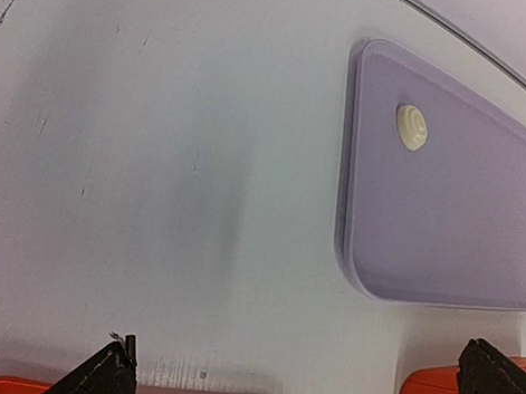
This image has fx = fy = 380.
After a 0.09 m push forward along its pointing axis, is the end effector still shy of the purple tray @ (448, 224)? Yes
